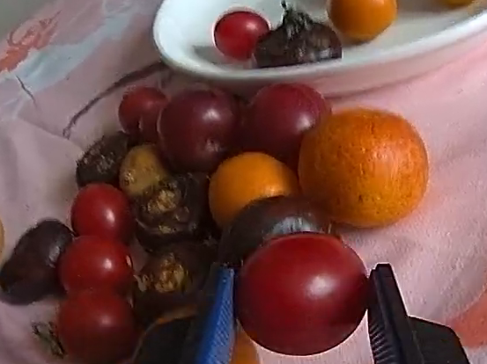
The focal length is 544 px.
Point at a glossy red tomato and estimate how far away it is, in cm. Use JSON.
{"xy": [305, 293], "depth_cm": 11.5}
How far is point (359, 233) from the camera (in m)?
0.197
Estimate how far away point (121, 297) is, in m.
0.182
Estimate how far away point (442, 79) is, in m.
0.253
